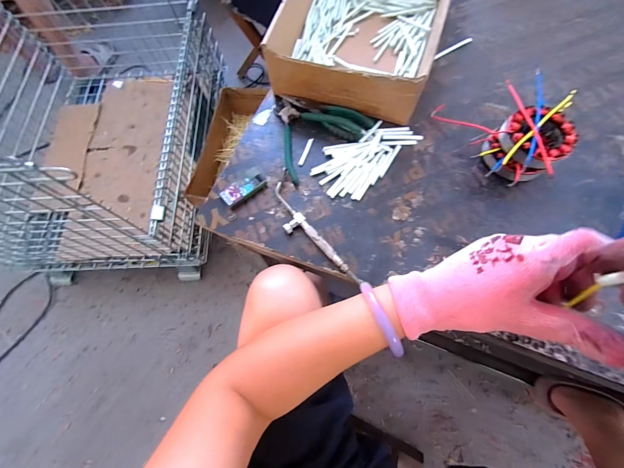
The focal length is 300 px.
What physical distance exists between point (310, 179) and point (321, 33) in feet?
0.960

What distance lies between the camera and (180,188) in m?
0.779

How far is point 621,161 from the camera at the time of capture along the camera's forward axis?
0.442 m

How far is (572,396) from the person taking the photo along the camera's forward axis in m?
0.619

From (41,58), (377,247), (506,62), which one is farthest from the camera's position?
(41,58)

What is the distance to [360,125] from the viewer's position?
0.467 meters

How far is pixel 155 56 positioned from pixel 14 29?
1.322ft

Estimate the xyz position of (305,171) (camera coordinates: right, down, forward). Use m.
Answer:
(-0.010, -0.095, 0.452)

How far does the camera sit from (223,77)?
1.098 m

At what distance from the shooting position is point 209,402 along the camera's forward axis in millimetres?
256

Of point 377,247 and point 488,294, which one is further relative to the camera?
point 377,247

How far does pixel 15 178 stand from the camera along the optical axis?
43.3cm

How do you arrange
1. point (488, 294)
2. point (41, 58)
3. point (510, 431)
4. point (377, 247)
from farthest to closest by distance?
point (41, 58) → point (510, 431) → point (377, 247) → point (488, 294)

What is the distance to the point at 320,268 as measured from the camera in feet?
1.323

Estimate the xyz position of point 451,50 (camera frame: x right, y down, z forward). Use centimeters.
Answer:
(25.0, -32.9, 53.4)

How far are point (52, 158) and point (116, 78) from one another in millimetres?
377

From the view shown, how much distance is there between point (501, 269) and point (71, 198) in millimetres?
652

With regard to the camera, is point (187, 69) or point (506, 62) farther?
point (187, 69)

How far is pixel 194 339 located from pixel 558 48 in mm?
1122

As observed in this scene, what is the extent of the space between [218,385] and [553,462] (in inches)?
38.35

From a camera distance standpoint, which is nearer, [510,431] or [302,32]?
[302,32]

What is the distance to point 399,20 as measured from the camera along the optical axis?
1.800ft

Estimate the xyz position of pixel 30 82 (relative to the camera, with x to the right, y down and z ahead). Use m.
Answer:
(-0.953, -0.510, 1.004)
